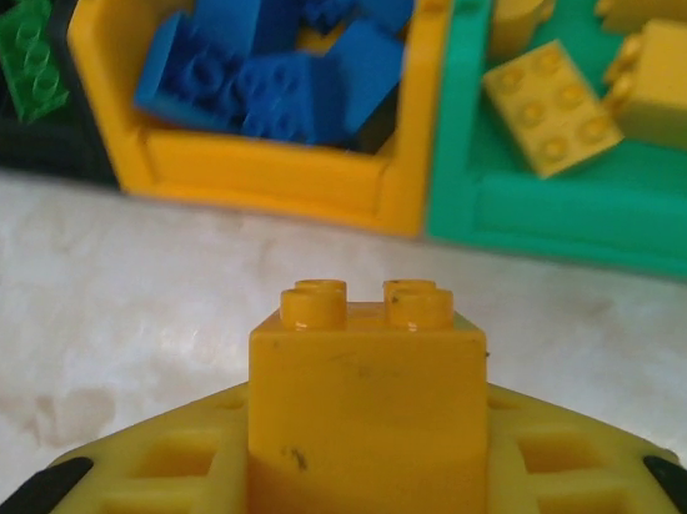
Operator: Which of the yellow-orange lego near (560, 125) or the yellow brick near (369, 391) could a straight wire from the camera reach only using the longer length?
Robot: The yellow-orange lego.
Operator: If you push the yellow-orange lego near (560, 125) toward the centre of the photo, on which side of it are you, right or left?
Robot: Right.
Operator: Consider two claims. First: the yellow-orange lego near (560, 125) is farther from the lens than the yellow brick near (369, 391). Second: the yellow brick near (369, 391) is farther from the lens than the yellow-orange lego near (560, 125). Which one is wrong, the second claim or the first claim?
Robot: The second claim.
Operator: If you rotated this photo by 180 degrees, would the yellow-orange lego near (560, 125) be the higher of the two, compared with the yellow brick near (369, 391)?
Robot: No.
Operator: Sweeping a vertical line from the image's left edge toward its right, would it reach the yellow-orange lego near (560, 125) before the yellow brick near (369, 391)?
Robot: No.
